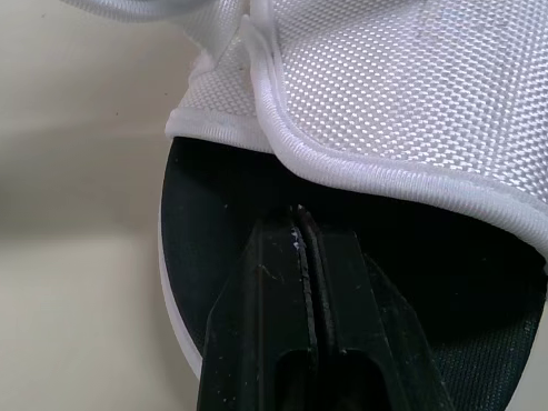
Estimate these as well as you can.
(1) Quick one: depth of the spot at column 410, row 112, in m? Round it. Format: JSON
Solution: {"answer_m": 0.08}
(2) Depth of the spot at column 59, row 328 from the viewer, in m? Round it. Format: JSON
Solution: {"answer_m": 0.11}
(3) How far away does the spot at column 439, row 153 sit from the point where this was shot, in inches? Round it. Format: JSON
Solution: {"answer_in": 3}
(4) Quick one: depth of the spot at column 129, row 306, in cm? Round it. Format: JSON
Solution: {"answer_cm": 11}
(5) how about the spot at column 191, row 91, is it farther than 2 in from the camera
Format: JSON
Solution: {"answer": true}
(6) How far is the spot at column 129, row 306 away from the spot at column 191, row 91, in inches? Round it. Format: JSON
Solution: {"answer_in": 2}
